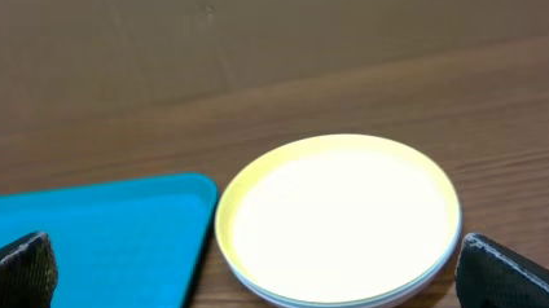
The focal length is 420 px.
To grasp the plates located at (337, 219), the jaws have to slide right.
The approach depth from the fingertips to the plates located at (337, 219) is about twenty centimetres.
